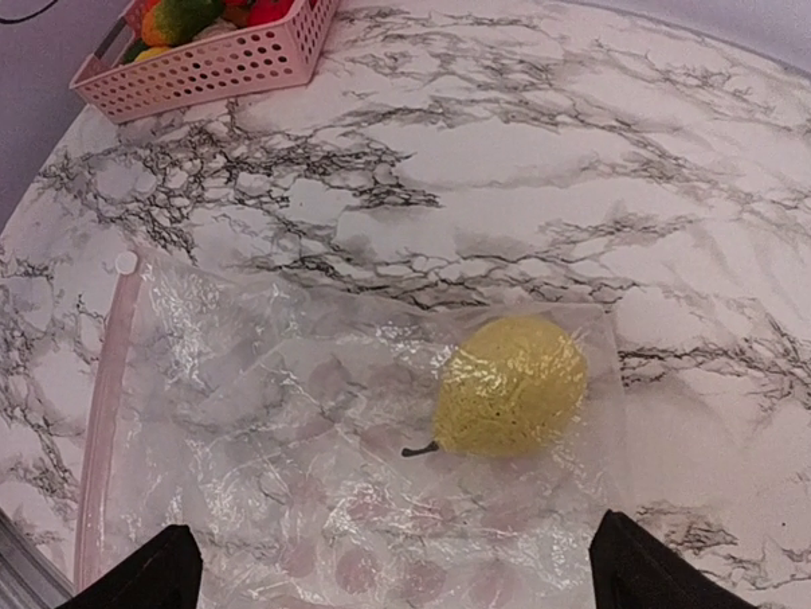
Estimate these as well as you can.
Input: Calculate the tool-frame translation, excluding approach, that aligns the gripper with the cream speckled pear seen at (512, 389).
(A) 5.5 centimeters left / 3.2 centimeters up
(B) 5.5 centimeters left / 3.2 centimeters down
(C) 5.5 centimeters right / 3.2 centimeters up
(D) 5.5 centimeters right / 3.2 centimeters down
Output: D
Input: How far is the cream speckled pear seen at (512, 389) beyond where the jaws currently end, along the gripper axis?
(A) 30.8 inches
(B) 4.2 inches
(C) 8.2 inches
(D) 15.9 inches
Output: B
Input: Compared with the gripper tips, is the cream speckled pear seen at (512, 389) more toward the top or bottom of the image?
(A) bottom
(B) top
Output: B
